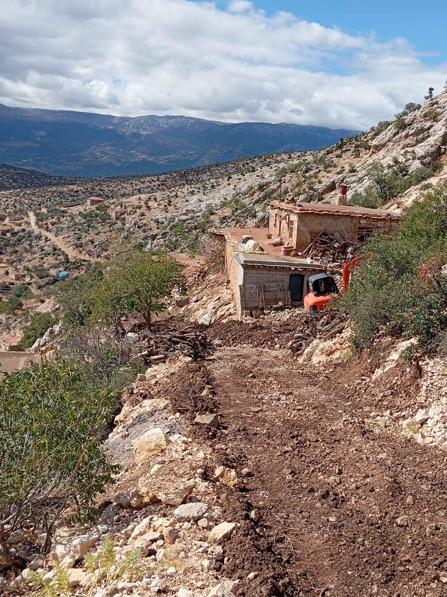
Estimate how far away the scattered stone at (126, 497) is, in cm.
620.7
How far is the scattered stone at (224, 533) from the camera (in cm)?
525.8
